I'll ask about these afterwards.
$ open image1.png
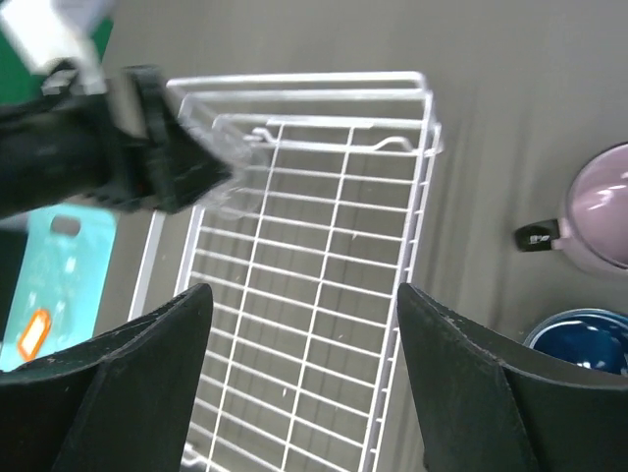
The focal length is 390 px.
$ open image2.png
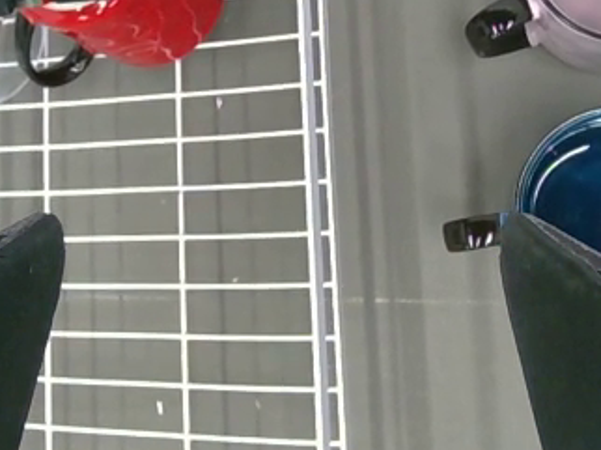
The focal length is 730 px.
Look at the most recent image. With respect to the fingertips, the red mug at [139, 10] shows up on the left side of the frame.
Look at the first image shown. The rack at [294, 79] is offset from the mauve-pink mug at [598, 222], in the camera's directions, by 10.1 in to the left, 4.5 in up and 0.5 in back.
